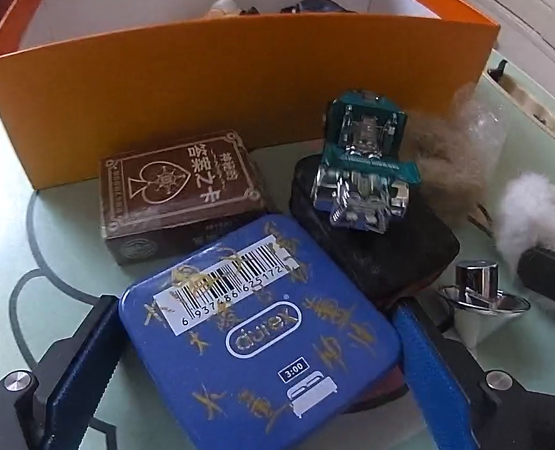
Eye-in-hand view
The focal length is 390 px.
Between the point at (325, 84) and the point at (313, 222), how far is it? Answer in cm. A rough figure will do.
7 centimetres

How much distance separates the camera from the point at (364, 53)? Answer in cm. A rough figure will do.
15 centimetres

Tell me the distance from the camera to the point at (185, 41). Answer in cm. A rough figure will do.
12 centimetres

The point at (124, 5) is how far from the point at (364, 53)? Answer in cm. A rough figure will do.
15 centimetres

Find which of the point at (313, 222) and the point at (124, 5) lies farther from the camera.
the point at (124, 5)

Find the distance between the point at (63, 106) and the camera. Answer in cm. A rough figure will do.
12 centimetres

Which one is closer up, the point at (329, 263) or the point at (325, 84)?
the point at (329, 263)

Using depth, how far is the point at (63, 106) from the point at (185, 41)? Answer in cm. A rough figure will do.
5 centimetres

